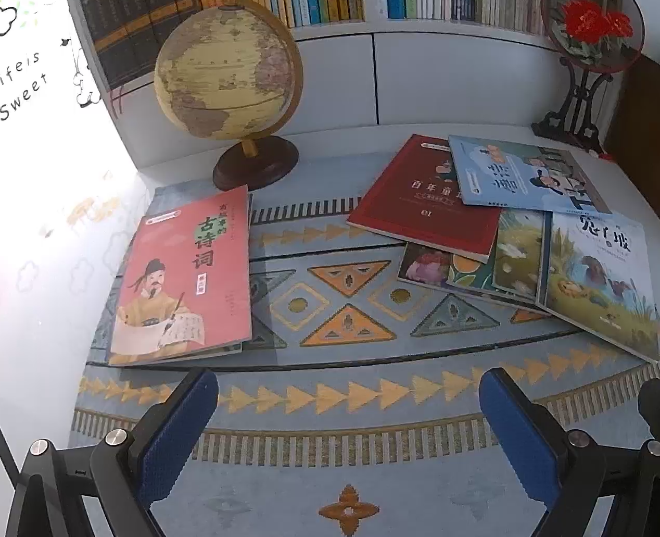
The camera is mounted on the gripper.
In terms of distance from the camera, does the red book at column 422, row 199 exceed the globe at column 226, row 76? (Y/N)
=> Y.
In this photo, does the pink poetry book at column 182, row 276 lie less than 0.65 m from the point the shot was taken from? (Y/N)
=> Y.
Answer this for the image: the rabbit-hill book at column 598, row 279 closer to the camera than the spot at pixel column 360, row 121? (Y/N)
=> Y.
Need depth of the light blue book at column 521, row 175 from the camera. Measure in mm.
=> 354 mm.
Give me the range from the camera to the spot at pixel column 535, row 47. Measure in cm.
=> 36.1 cm.
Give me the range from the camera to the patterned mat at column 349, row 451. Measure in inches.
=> 8.6 in.
